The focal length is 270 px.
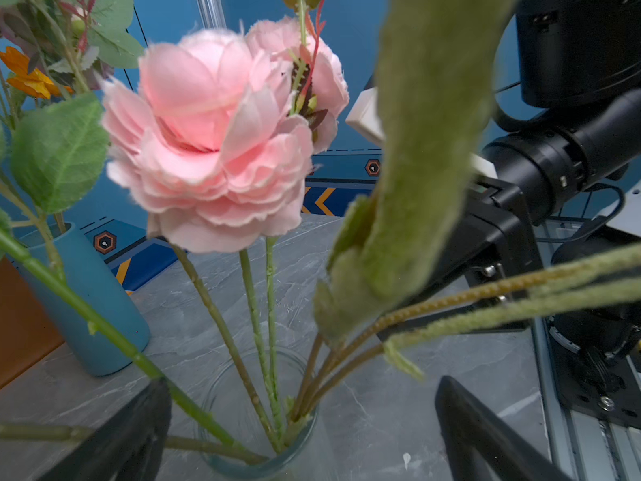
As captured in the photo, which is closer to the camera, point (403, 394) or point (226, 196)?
point (226, 196)

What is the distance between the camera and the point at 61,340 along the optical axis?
504 millimetres

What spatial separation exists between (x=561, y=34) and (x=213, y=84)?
178 mm

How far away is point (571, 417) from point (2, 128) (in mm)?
503

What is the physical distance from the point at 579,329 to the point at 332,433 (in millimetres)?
311

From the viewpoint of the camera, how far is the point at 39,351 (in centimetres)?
47.5

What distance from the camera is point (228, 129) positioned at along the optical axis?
0.268 ft

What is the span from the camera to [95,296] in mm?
362

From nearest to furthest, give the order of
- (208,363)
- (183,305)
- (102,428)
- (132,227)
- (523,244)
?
(102,428), (523,244), (208,363), (183,305), (132,227)

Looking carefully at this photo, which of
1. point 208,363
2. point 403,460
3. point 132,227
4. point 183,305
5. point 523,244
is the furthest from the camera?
point 132,227

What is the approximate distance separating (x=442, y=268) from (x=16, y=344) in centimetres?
68.7

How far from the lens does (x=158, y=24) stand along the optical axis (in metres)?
0.591

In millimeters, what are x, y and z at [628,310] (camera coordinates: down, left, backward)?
(67, -312, -299)

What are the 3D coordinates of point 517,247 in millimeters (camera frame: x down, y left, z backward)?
(3, -93, -135)

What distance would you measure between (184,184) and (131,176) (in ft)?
0.058

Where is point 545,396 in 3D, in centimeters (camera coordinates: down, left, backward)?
(16.4, -25.2, -32.6)

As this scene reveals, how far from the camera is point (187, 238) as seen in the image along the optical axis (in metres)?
0.088

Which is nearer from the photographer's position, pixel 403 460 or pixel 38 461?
pixel 403 460

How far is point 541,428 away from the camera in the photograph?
0.994 ft

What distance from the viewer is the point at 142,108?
7.9 cm

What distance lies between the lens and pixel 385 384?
0.355 meters

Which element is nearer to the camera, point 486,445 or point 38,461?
point 486,445

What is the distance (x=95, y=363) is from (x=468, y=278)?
502 mm
